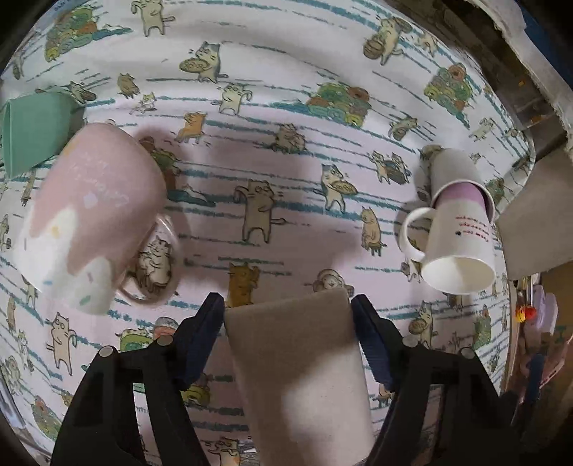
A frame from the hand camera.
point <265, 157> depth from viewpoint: 18.6 cm
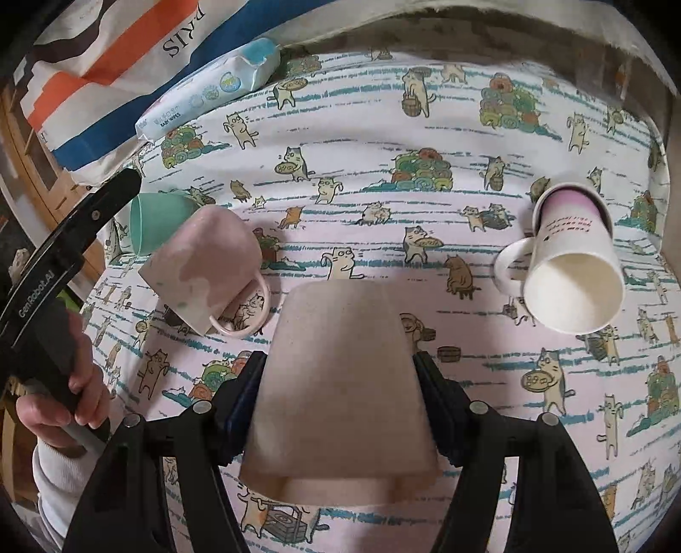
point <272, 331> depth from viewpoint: 20.6 cm
